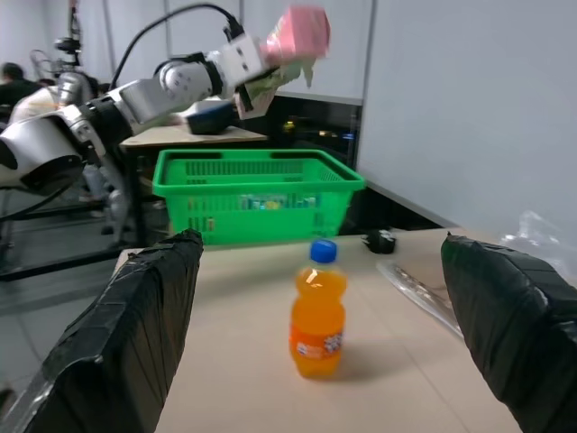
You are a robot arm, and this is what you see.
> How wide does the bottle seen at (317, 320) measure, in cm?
About 5.5 cm, judging by the image.
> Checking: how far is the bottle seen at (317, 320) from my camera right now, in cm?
I'd say 36.6 cm.
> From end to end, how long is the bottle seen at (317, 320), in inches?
5.8 in or so.
